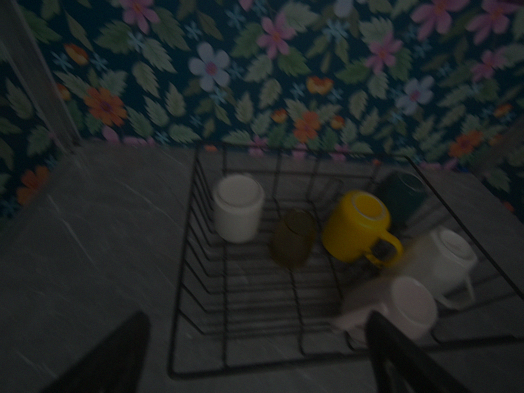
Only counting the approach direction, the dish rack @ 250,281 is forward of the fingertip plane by 20.4 centimetres.
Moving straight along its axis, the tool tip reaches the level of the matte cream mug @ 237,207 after 22.8 centimetres.
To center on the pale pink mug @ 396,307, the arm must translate right.
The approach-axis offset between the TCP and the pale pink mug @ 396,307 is 10.3 centimetres.
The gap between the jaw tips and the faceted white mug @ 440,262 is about 31.2 centimetres.
